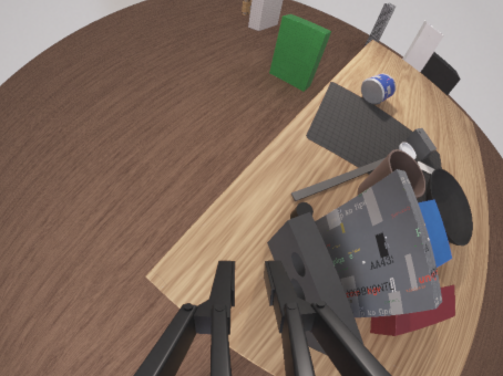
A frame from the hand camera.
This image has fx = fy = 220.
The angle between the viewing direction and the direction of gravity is 29°.
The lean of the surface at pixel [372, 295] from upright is 14°.
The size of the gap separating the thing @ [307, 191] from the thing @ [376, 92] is 6.5 inches.
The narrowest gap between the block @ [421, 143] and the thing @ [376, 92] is 4.5 inches.
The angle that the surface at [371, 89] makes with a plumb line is 0°.
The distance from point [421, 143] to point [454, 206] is 7.2 inches.
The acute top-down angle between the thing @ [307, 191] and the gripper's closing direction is 22°.
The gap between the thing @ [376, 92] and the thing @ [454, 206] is 8.8 inches.
